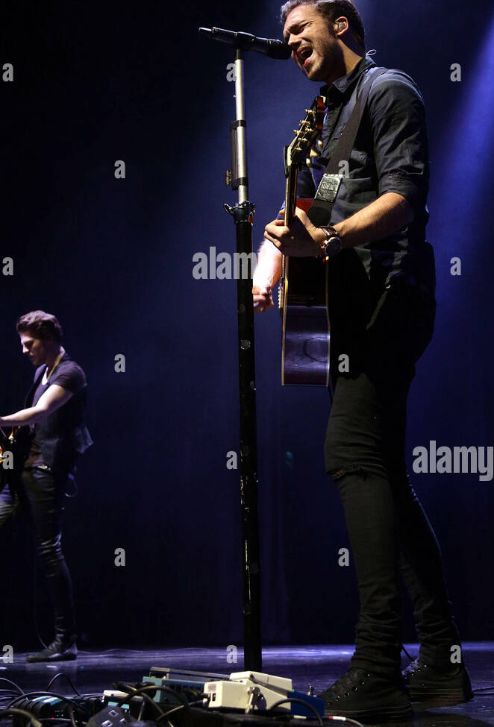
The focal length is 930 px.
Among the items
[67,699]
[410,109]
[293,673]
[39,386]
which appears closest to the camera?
[67,699]

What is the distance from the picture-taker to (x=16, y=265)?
5.90 metres

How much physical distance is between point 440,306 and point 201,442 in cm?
176

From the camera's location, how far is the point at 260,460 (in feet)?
19.4

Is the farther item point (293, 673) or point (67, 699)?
point (293, 673)

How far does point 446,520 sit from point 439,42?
10.3 ft

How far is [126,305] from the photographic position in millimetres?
5997

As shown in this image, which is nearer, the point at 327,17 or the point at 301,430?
the point at 327,17

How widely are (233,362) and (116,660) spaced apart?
2.04 m

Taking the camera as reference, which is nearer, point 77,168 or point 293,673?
point 293,673

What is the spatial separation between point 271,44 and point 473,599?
4.07 m

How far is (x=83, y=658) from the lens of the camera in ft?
16.1

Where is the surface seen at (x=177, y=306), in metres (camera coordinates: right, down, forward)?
(-0.45, -0.37, 6.01)

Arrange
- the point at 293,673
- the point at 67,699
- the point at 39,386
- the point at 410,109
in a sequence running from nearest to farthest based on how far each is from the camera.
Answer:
the point at 67,699 < the point at 410,109 < the point at 293,673 < the point at 39,386

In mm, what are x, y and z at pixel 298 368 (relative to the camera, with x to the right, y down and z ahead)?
(152, 15, 2742)

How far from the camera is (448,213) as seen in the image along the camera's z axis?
606 centimetres

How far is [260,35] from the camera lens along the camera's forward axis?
605 centimetres

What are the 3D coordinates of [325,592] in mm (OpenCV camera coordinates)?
(480, 1395, 5808)

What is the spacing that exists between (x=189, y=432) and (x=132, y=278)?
1.06 meters

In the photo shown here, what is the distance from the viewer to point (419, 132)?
2.61 m

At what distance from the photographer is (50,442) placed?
5.07 meters

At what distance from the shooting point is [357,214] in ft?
8.11

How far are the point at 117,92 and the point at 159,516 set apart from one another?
275 centimetres
